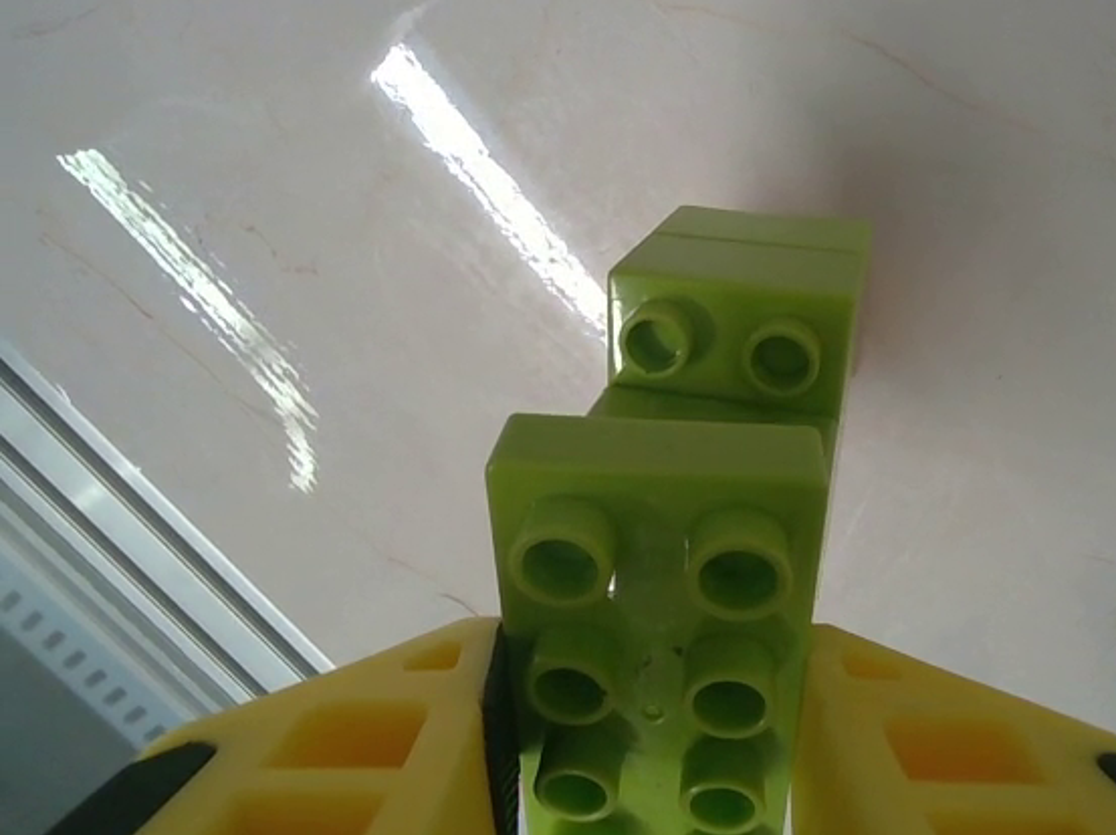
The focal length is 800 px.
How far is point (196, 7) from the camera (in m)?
0.183
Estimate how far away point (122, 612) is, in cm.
29.4
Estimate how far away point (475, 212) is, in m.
0.187
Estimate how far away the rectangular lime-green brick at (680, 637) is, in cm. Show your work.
Real size ~ 3.1 cm
Opposite edges: (507, 637), (808, 637)
Apparent size = 808 - 507 = 301 px
Depth = focal length * real size / apparent size = 800 * 3.1 / 301 = 8.2 cm
